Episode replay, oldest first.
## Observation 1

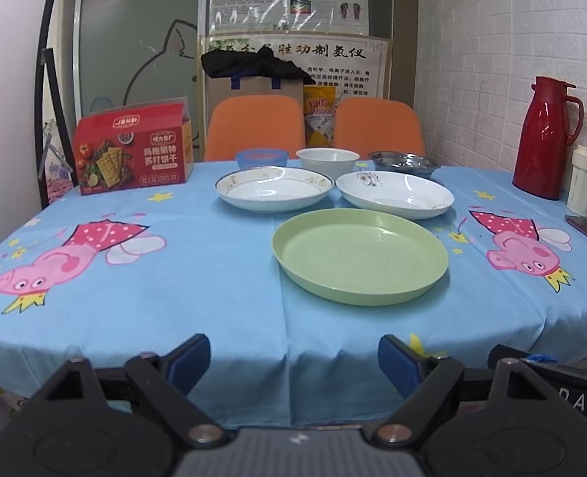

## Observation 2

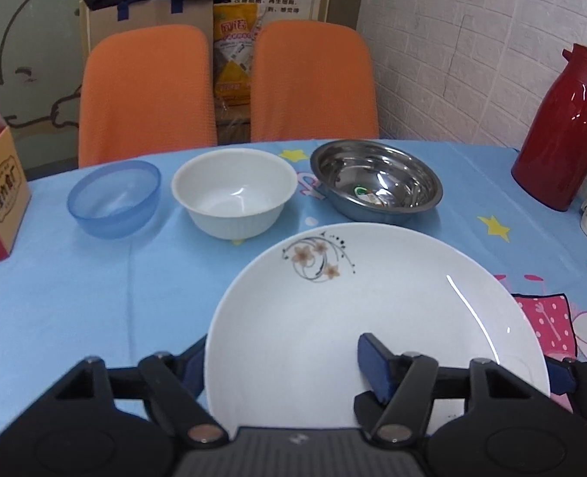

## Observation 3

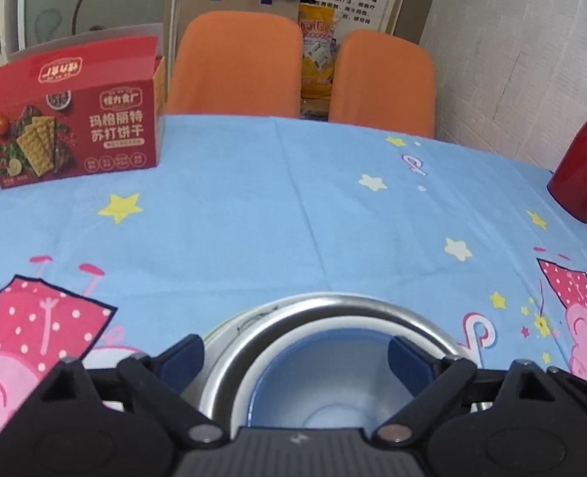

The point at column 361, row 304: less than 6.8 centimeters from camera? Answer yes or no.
No
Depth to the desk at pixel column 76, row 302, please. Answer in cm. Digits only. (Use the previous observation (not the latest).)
22.4
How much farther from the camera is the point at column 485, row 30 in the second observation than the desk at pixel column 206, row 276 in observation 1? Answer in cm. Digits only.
26.2
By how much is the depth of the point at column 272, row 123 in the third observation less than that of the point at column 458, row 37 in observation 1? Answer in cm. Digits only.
50.6
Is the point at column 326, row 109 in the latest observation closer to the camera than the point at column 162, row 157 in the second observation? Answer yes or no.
No
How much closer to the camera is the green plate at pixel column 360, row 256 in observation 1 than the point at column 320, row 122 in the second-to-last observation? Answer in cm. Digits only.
54.3
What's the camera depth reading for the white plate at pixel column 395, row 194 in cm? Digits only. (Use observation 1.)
51.2
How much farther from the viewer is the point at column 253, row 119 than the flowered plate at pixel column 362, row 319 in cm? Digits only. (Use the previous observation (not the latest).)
63.0
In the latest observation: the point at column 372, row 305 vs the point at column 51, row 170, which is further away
point at column 51, row 170
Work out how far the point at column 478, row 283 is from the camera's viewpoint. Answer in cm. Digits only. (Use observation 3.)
29.3
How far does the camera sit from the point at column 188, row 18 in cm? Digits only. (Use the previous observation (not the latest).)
82.0
